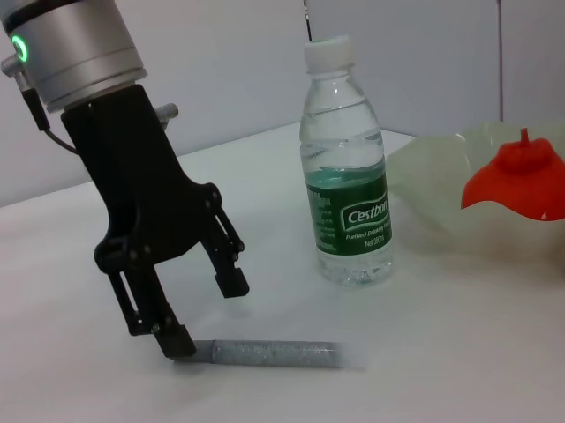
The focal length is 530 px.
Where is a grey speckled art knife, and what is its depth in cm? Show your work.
Pixel: (269, 355)
Edges: (266, 365), (267, 341)
Size in pixels = √((267 − 266)² + (365 − 341)²) = 24 px
Actual size ≈ 1.6 cm
Distance from the camera = focal length × actual size ÷ size in pixels = 530 × 1.6 ÷ 24 = 35.3 cm
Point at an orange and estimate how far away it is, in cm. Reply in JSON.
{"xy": [521, 176], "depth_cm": 41.6}
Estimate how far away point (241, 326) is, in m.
0.393
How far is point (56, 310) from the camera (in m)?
0.462
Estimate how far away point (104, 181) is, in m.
0.297
